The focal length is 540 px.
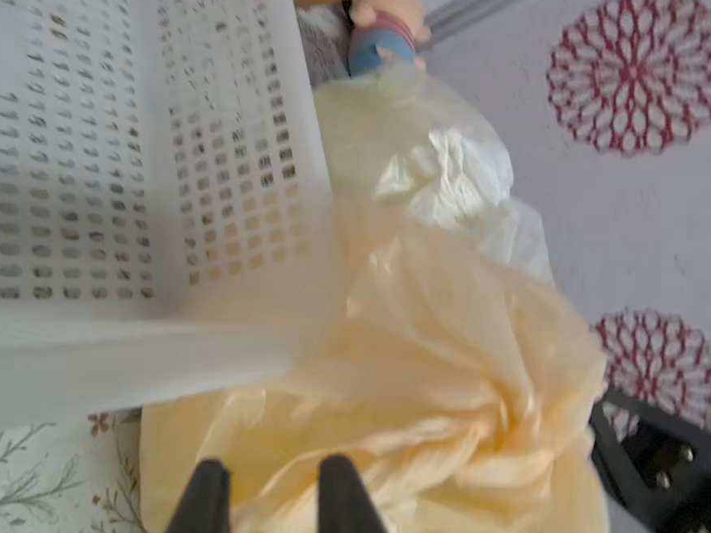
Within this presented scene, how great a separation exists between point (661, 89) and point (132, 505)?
2.492 feet

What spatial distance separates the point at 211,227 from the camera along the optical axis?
306 millimetres

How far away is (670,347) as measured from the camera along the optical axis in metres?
0.748

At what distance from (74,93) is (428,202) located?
0.252 m

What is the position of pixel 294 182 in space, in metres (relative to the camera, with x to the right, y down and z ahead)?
(-0.035, -0.044, 0.292)

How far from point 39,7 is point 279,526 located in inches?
10.70

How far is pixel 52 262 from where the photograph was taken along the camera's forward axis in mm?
248

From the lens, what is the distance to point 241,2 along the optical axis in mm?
311

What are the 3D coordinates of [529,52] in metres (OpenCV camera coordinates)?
(0.254, -0.303, 0.809)

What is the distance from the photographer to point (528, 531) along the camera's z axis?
0.884 ft

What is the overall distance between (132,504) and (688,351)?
2.270ft

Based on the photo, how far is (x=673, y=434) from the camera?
0.366 metres

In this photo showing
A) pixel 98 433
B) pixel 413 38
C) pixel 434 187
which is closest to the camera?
pixel 98 433

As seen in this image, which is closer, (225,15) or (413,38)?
(225,15)

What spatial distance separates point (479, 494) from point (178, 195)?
21.2 centimetres

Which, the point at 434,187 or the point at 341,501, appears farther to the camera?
the point at 434,187

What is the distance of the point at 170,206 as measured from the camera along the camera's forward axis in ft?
1.042

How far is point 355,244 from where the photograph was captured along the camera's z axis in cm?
28.4

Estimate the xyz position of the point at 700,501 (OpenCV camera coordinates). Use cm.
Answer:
(19.4, 12.2, 36.5)

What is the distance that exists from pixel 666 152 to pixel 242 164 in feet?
2.091

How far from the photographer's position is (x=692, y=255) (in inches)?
28.73

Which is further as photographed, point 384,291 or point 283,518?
point 384,291

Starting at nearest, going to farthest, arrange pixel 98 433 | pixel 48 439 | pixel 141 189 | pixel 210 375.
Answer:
pixel 210 375 < pixel 48 439 < pixel 98 433 < pixel 141 189
